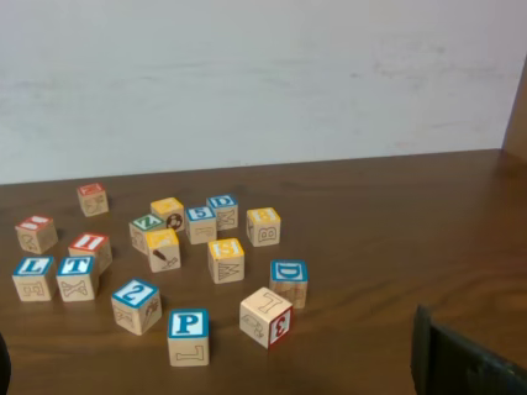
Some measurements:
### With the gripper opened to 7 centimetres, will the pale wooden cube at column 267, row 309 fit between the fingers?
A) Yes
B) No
A

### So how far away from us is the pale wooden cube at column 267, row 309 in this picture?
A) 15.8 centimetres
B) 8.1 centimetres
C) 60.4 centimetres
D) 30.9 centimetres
D

